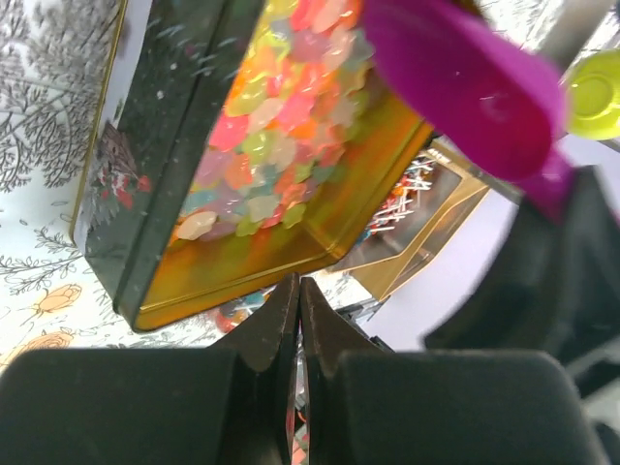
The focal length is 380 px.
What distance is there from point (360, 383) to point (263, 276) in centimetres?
19.5

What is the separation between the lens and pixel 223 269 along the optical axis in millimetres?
208

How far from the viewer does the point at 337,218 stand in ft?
0.902

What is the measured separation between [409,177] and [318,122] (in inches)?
7.82

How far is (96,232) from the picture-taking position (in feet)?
0.490

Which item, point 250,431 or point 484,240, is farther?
point 484,240

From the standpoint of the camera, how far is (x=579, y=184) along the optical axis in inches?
7.36

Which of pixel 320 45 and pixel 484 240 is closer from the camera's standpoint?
pixel 320 45

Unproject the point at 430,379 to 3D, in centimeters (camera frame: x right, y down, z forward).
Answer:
(1.1, 1.2, 3.2)

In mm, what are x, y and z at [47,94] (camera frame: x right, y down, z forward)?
(-83, -46, 123)

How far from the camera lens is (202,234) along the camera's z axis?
20.9cm

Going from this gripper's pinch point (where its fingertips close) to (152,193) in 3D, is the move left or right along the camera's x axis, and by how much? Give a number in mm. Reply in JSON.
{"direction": "left", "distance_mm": 47}

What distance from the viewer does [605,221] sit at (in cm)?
18.9

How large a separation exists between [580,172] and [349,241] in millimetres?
143

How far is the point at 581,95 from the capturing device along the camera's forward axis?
45.8 centimetres

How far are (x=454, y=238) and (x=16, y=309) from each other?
875 millimetres

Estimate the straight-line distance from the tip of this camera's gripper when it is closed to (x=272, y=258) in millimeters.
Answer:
93

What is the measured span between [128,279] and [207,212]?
68 mm

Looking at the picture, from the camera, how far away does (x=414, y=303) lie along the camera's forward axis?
94.4cm

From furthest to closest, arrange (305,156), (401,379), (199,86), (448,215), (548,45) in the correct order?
1. (448,215)
2. (548,45)
3. (305,156)
4. (199,86)
5. (401,379)

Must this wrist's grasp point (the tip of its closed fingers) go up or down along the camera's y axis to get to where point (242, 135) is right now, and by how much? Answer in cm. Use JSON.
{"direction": "up", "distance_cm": 6.6}

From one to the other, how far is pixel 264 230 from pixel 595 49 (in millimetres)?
485

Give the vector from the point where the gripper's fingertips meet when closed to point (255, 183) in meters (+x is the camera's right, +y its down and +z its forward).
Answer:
(-0.025, -0.048, 0.065)

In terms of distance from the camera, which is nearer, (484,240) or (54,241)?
(54,241)

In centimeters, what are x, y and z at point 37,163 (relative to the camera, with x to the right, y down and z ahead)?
(-9.5, -2.6, 13.5)

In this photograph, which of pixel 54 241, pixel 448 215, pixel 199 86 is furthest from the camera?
pixel 448 215

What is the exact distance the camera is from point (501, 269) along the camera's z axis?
0.202 meters
